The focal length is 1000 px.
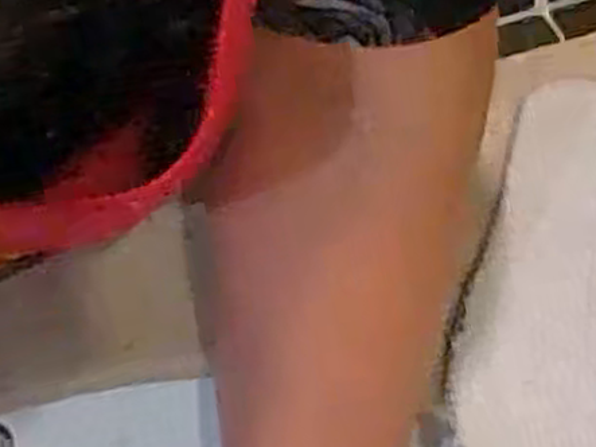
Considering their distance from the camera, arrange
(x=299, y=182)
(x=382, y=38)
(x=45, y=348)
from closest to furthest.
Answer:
(x=382, y=38) → (x=299, y=182) → (x=45, y=348)

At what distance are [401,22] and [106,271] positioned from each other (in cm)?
20.1

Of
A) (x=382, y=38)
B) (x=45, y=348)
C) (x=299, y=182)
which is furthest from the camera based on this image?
(x=45, y=348)

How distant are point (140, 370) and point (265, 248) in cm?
11.6

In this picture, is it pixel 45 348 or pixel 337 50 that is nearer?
pixel 337 50

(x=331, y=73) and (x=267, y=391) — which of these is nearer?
(x=331, y=73)

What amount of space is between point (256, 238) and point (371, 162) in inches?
1.98

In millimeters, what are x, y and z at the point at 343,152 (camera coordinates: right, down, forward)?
(15, -23, 322)

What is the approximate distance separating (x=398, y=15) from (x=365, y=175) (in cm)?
5.6

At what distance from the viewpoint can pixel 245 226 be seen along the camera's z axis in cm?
34.5

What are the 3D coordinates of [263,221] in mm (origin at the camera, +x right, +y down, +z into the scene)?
(-11, -1, 339)

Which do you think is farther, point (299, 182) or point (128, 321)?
point (128, 321)

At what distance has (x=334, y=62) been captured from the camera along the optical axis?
31.2 cm

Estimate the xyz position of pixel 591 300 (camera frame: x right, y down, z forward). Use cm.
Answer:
(12.3, 3.3, 41.0)

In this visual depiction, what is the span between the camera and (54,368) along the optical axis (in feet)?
1.420

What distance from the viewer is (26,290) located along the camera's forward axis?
44.1 centimetres

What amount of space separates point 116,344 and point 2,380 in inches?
1.89

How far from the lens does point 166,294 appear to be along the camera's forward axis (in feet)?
1.429

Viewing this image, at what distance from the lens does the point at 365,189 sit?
32.5cm

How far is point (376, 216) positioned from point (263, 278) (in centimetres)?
4.7

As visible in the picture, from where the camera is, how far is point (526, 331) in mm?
408

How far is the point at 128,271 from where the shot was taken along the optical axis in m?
0.440

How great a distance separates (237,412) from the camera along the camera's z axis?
37.9 centimetres
